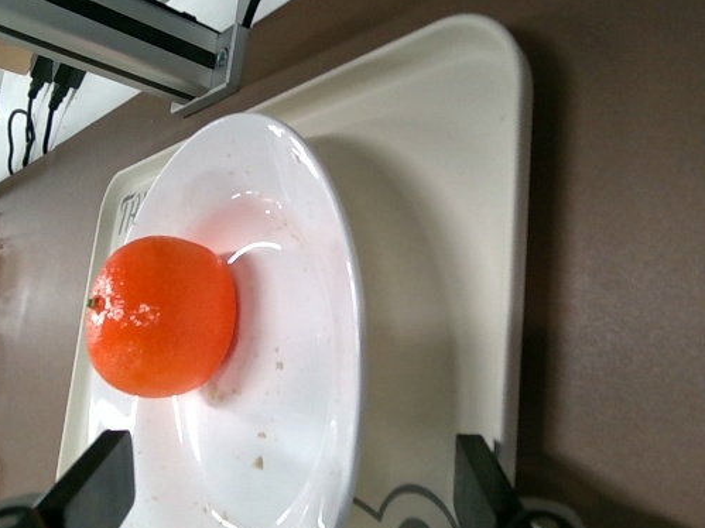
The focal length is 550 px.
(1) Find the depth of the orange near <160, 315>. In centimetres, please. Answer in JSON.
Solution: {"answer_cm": 22.7}
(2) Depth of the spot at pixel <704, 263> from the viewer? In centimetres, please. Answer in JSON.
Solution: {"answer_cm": 12.7}
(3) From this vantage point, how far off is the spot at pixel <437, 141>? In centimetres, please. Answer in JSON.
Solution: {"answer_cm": 18.9}
